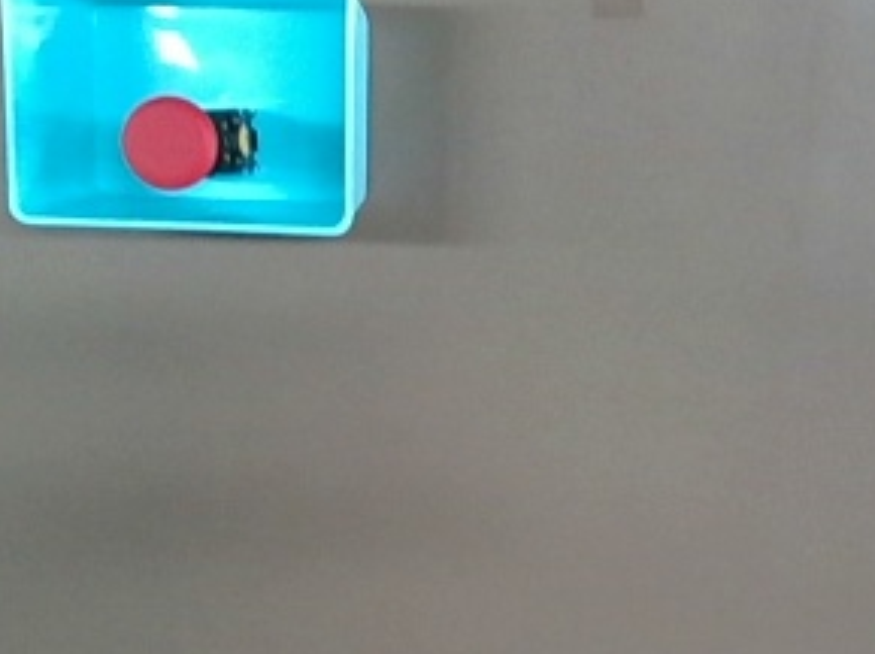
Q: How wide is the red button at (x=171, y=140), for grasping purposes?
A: Around 3.9 centimetres
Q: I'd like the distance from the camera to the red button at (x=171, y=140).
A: Around 47.6 centimetres
